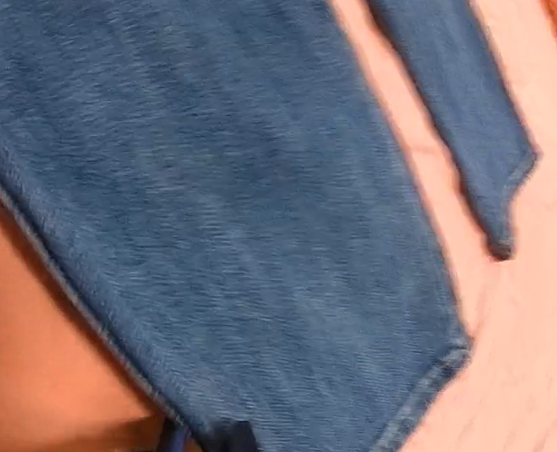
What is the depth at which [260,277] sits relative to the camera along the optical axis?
0.497 feet

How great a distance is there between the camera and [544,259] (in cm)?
43.1

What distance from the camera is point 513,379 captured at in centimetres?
34.7

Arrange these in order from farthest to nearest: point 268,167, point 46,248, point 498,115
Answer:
point 498,115 → point 268,167 → point 46,248

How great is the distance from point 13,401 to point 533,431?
42.9cm

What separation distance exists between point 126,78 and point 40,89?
0.024m

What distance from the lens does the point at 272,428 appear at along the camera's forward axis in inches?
5.94

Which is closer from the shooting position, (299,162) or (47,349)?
(47,349)

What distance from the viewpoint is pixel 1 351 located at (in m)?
0.102

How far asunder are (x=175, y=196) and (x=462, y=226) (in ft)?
0.656

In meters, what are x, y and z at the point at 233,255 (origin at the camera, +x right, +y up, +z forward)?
(-0.013, -0.008, 0.145)

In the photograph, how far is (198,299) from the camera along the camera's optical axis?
136 millimetres

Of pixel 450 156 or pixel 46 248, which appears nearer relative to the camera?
pixel 46 248

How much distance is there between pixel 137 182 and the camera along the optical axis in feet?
0.412

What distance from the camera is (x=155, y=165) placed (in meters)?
0.130

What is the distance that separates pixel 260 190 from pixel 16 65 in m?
0.079

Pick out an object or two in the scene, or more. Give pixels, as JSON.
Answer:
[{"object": "hem", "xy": [414, 399]}]

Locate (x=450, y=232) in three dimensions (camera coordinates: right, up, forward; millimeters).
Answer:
(95, -1, 268)
